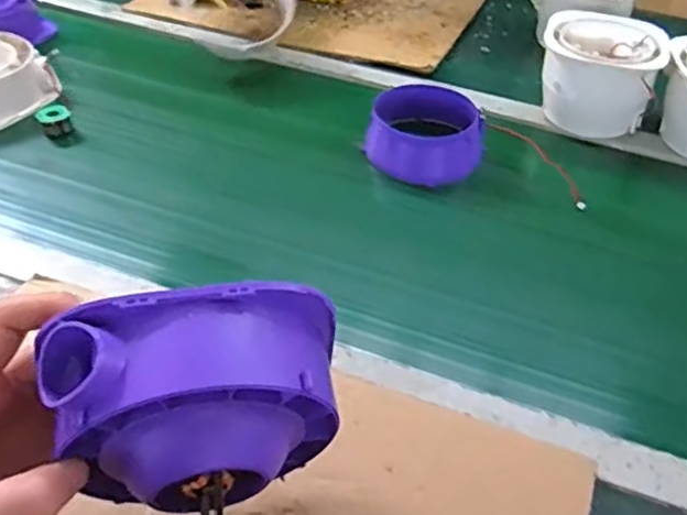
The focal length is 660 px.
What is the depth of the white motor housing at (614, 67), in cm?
77.5
